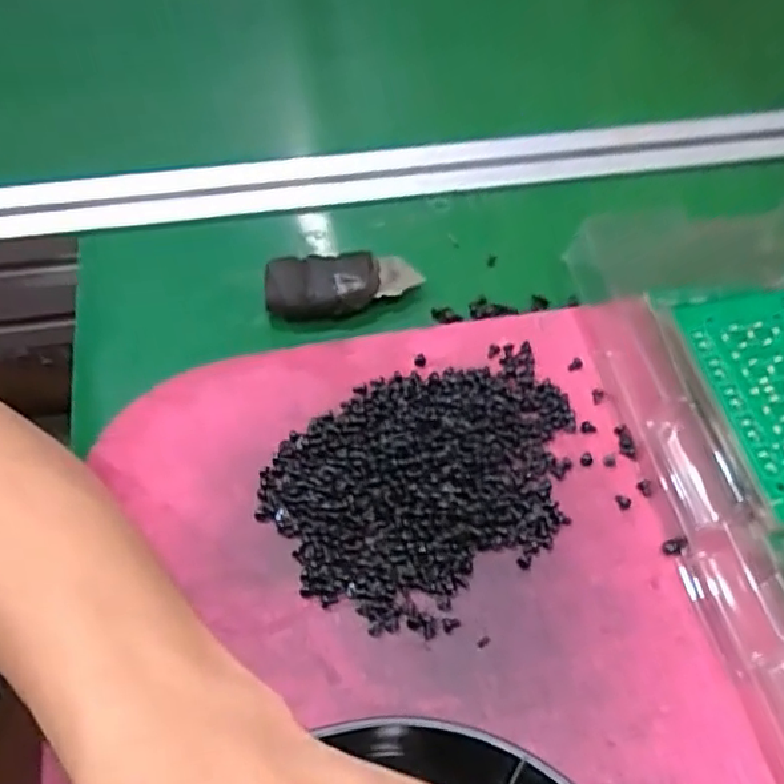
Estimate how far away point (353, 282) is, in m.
0.369
